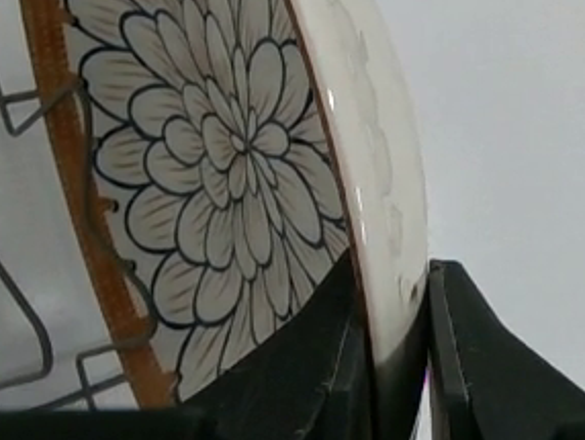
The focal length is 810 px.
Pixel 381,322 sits 4 in from the camera.
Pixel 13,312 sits 12 in from the camera.
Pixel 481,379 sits 3 in from the camera.
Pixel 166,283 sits 9 in from the camera.
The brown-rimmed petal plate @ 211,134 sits 8 in from the camera.
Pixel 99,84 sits 9 in from the camera.
